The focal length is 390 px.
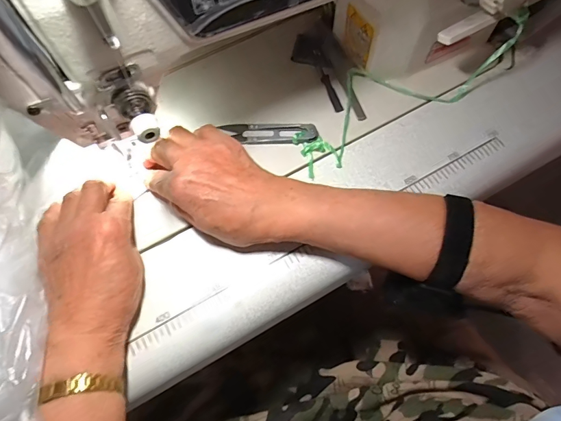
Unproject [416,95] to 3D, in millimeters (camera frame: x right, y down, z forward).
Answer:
(138, -116, 392)

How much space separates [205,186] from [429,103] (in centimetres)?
24.0

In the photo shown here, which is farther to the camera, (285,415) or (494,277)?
(285,415)

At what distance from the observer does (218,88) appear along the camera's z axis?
426 millimetres

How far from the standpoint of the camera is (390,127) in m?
0.380

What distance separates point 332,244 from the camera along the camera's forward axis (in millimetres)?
309

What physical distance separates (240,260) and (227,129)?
13.3 cm

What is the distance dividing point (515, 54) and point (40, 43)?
1.391ft

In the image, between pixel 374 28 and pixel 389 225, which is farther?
pixel 374 28

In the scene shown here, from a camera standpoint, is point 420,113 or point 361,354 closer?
point 420,113

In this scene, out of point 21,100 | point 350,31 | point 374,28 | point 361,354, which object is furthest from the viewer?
point 361,354

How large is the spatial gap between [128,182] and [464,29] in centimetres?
32.6

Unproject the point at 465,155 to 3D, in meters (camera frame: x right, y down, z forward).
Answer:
(0.177, -0.052, 0.370)

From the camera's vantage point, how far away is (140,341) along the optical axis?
1.017ft

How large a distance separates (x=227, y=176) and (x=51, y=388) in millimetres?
186

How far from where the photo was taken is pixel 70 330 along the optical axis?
27.0cm

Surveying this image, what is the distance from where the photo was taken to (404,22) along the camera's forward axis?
1.109ft

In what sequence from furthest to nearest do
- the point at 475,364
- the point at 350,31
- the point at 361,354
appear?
the point at 361,354 > the point at 475,364 > the point at 350,31

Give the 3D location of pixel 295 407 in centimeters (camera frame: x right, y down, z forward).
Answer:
(1.8, 23.0, 45.9)

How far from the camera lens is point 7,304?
252mm

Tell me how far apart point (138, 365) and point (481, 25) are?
1.321 ft

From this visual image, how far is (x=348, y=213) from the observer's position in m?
0.297

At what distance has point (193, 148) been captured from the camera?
1.049 ft
